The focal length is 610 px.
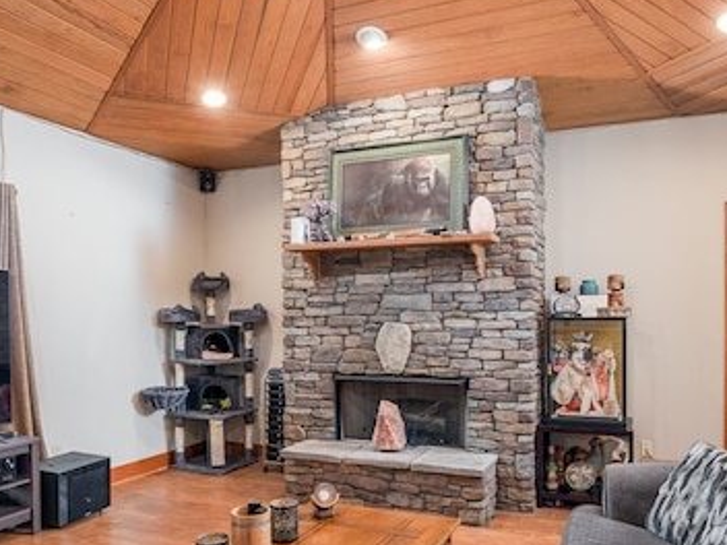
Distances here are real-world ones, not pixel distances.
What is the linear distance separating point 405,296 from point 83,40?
8.01ft

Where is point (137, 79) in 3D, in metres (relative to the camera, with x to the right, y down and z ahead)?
(-1.39, -1.17, 3.83)

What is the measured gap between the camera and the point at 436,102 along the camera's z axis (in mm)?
4106

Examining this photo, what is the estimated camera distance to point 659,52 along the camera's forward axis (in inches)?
134

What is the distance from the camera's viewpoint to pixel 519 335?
152 inches

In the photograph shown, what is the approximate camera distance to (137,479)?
4.70m

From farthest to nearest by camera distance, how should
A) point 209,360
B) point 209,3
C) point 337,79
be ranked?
point 209,360, point 337,79, point 209,3

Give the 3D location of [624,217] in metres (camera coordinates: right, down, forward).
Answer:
(1.86, -0.38, 4.31)

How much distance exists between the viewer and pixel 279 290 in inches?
210

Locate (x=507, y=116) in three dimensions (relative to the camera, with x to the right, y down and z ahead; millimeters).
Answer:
(915, -982, 3915)

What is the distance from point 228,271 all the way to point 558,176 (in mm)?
2997

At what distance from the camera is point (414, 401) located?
13.9ft

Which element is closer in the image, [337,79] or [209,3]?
[209,3]

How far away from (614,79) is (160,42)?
2.65 meters

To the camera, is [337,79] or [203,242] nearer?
[337,79]

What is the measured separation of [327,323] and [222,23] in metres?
2.08

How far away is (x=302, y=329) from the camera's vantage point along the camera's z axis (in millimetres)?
4521

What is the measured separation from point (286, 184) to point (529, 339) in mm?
2111

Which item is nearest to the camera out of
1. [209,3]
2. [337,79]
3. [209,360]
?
[209,3]

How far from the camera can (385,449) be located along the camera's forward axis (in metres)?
3.91

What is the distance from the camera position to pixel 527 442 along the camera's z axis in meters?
3.80

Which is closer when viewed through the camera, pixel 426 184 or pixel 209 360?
pixel 426 184

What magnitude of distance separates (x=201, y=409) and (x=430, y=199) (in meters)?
2.73
